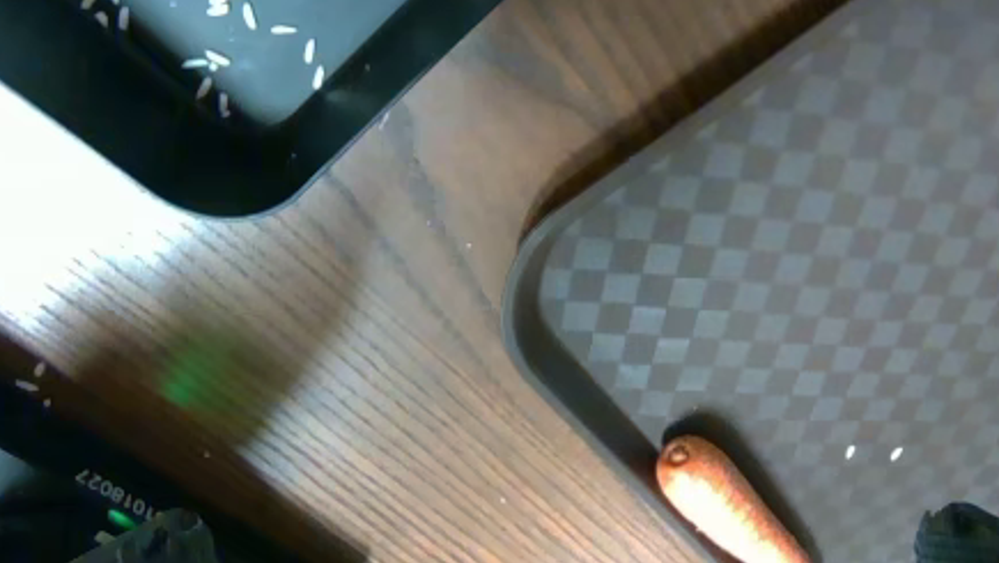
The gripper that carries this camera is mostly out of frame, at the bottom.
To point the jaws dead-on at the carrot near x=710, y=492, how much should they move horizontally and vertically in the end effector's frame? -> 2.3 inches to the right, 5.0 inches down
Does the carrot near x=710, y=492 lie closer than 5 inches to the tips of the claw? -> No
